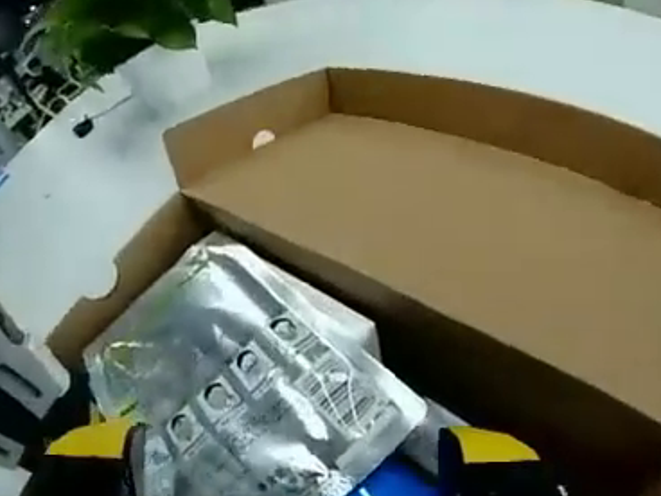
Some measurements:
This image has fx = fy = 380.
Question: The potted plant at pixel <135, 11> from pixel <176, 283>, distance? Report lengths in cm.
Answer: 47.8 cm

Question: Which object has the greater depth, pixel <516, 398> or the potted plant at pixel <135, 11>?
Answer: the potted plant at pixel <135, 11>

Question: Find which of the silver pouch at pixel <252, 416> and pixel <176, 283> lies farther from the camera.
Answer: pixel <176, 283>

Question: Of pixel <67, 403> and pixel <293, 484>, which is a longer way from the camera?
Answer: pixel <67, 403>

